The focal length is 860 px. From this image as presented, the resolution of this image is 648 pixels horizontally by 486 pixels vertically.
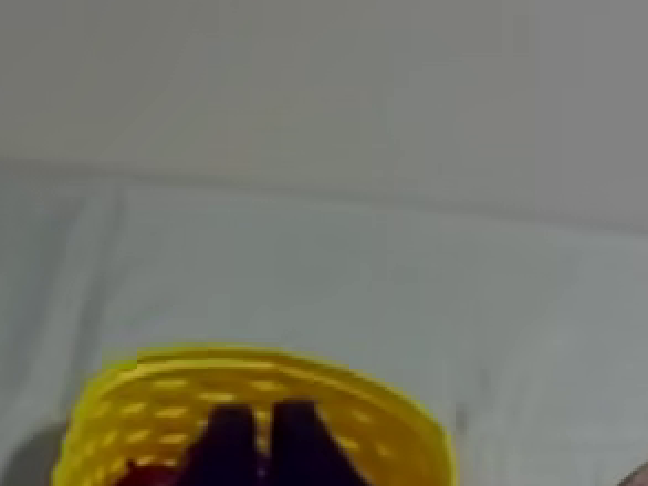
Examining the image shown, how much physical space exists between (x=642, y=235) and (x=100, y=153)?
495 millimetres

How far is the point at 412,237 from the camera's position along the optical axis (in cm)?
71.2

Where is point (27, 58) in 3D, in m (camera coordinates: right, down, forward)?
(-0.232, -0.146, 0.635)

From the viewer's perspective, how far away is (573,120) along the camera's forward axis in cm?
68.5

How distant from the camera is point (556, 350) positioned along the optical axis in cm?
64.9

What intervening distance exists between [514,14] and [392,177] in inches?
6.93

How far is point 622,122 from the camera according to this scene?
2.252 ft

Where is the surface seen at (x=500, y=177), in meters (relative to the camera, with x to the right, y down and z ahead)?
(0.152, -0.055, 0.722)

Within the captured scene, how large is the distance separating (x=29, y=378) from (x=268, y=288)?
0.19 meters

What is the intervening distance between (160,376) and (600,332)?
1.269 ft

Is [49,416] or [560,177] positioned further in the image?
[560,177]

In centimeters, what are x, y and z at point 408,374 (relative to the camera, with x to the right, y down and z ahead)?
(6.0, 9.3, 60.0)

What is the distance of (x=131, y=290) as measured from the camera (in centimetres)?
61.4

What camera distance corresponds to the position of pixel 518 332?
0.66 metres

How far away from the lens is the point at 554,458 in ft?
1.89

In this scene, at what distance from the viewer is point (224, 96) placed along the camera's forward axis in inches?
26.16

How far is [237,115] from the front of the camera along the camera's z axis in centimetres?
67.6

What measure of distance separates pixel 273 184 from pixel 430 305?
171mm

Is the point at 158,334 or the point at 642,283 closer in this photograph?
the point at 158,334

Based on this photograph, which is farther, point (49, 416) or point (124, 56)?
point (124, 56)

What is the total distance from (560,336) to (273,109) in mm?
290
